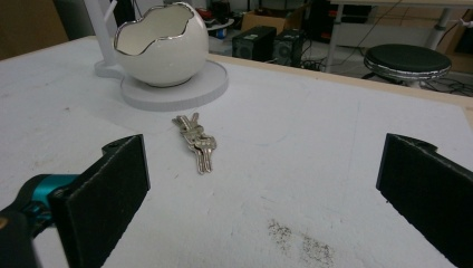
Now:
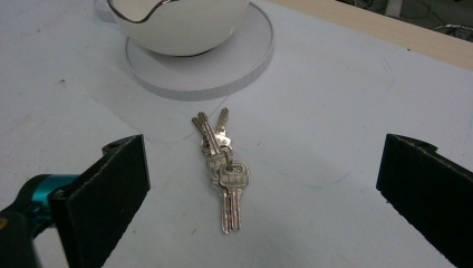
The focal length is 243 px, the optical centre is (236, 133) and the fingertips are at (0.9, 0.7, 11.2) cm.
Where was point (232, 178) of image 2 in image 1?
[204, 143]
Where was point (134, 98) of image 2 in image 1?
[126, 113]
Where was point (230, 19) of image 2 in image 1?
[197, 57]
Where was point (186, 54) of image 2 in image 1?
[167, 81]
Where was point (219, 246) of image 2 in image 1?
[197, 182]
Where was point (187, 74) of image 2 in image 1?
[168, 94]
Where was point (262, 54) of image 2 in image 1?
[220, 81]
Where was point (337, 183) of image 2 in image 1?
[278, 142]
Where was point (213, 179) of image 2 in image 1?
[190, 144]
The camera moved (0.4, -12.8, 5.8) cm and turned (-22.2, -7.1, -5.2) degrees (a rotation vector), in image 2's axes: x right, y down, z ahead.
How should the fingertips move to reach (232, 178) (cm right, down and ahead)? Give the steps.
In image 1: (204, 143)
Lens distortion: small
Without the rotation = (204, 143) rotated by (22.2, 7.1, 5.2) degrees = (237, 44)
Parallax in y = 44 - 178 = -134 px
Pixels from centre = 44 - 133 = -89 px
Depth = (focal length × move down - pixels from centre × move ahead) / parallax = (243 × (-12.8) - (-89) × 5.8) / (-134) = (-3110.4 - (-516.2)) / (-134) = -2594.2 / (-134) = 19.4 cm
Right of the camera = (x - centre x) × depth / focal length = (232 - 236) × 19.4 / 243 = -0.3 cm
Down from the camera = (y - centre y) × depth / focal length = (178 - 133) × 19.4 / 243 = 3.6 cm
Offset = (right, down, depth) - fingertips = (-0.3, 3.6, 19.4) - (0.9, 0.7, 11.2) = (-1.2, 2.9, 8.2) cm
Between the fingers? no
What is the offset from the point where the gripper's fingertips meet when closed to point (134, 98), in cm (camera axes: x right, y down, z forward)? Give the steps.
In image 1: (126, 113)
Lens distortion: small
Without the rotation = (126, 113) rotated by (22.2, 7.1, 5.2) degrees = (157, 4)
Parallax in y = 4 - 98 = -94 px
Pixels from centre = 4 - 133 = -129 px
Depth = (focal length × move down - pixels from centre × move ahead) / parallax = (243 × (-12.8) - (-129) × 5.8) / (-94) = (-3110.4 - (-748.2)) / (-94) = -2362.2 / (-94) = 25.1 cm
Right of the camera = (x - centre x) × depth / focal length = (134 - 236) × 25.1 / 243 = -10.5 cm
Down from the camera = (y - centre y) × depth / focal length = (98 - 133) × 25.1 / 243 = -3.6 cm
Offset = (right, down, depth) - fingertips = (-10.5, -3.6, 25.1) - (0.9, 0.7, 11.2) = (-11.4, -4.3, 13.9) cm
Between the fingers? no
